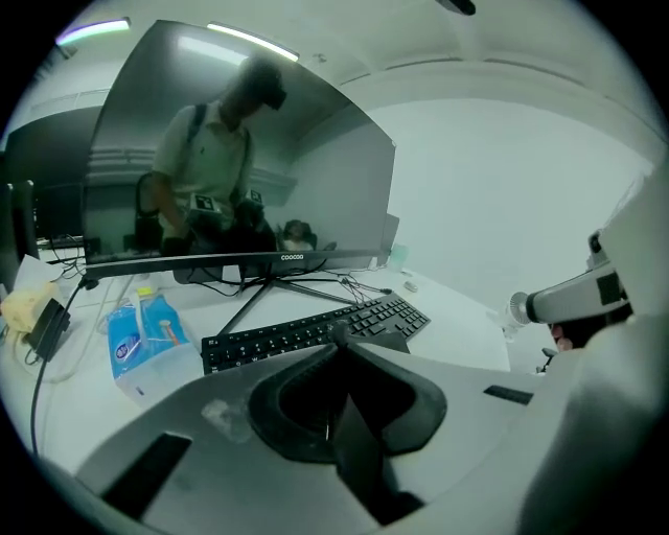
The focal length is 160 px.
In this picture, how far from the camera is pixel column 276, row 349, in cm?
18.4 centimetres

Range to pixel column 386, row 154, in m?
0.380 metres

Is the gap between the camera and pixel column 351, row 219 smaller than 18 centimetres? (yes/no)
No

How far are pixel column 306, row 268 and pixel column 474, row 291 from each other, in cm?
76.6 centimetres

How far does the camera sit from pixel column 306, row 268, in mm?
470 millimetres

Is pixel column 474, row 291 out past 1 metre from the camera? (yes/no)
No

